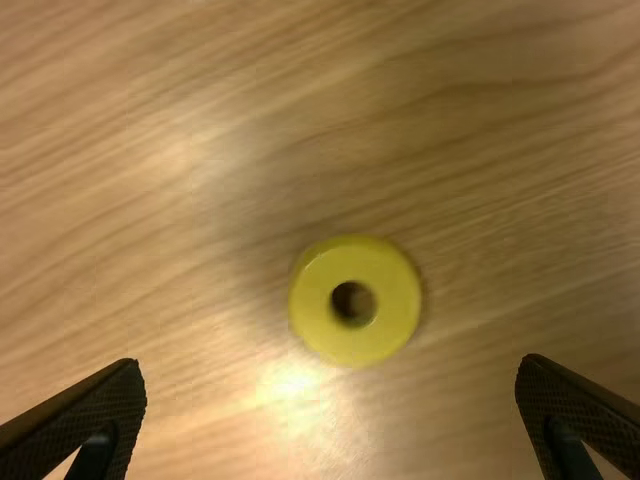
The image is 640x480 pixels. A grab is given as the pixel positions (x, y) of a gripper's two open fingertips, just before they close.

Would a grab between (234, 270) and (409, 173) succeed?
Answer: No

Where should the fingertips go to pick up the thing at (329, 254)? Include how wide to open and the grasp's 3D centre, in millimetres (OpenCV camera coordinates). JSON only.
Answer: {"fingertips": [[264, 297], [445, 286]], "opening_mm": 68, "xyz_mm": [12, 21, 148]}

